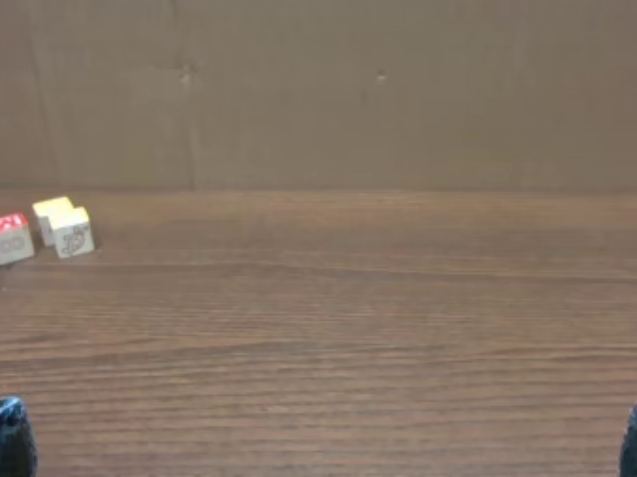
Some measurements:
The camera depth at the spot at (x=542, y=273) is 48 centimetres.
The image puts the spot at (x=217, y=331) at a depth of 42 centimetres.
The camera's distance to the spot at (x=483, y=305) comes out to 44 centimetres.
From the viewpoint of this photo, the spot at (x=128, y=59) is 58 centimetres away.
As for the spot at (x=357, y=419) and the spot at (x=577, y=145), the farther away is the spot at (x=577, y=145).
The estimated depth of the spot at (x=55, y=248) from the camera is 54 centimetres.
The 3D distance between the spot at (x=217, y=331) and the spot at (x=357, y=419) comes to 13 centimetres.
